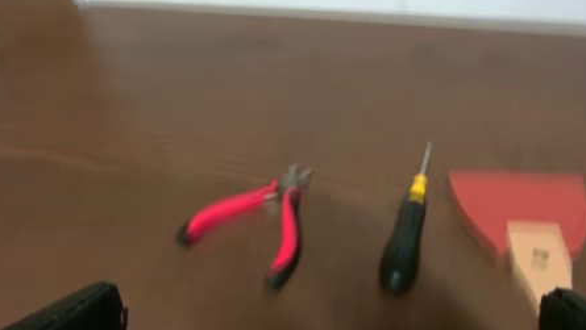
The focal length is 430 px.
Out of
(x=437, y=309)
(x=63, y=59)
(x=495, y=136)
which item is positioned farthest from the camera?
(x=63, y=59)

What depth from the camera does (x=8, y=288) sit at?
304 millimetres

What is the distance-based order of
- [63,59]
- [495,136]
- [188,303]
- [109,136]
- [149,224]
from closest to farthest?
[188,303] < [149,224] < [495,136] < [109,136] < [63,59]

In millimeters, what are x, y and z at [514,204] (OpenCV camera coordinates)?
(156, 28, 288)

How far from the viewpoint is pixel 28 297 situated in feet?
0.973

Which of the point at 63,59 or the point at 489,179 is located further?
the point at 63,59

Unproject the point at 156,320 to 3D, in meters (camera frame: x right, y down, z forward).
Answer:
(-0.083, 0.095, 0.272)

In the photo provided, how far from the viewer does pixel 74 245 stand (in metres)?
0.326

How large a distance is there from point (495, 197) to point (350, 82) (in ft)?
0.697

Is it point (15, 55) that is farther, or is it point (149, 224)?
point (15, 55)

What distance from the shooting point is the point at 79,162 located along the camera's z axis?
40.1cm

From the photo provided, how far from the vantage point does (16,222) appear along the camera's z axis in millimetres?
352

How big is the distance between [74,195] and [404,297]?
277 mm

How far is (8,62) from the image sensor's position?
22.69 inches

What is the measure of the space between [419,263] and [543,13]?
416 mm

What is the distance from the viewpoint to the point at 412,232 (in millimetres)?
281

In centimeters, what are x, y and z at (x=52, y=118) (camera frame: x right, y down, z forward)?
(-24.6, -4.8, 46.2)

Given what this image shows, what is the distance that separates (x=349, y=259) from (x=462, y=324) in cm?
8.1

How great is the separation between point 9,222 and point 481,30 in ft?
1.723

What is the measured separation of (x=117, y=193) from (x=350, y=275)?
205mm

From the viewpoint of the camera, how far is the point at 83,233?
33.4cm

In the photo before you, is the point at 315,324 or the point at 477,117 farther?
the point at 477,117

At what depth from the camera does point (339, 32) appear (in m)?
0.547
